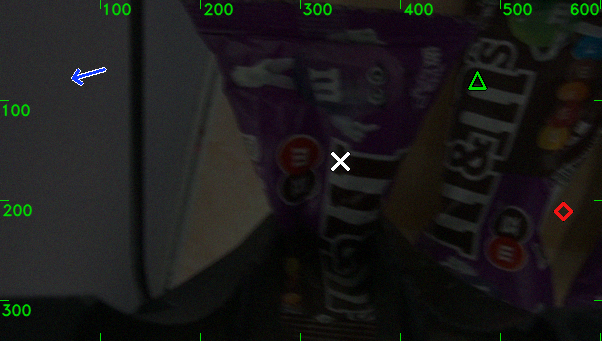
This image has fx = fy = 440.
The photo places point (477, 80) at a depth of 136 mm.
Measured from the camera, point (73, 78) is 339 mm away.
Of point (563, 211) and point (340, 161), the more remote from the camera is point (563, 211).
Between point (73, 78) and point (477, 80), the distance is 309 mm.
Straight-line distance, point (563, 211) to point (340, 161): 91 mm.
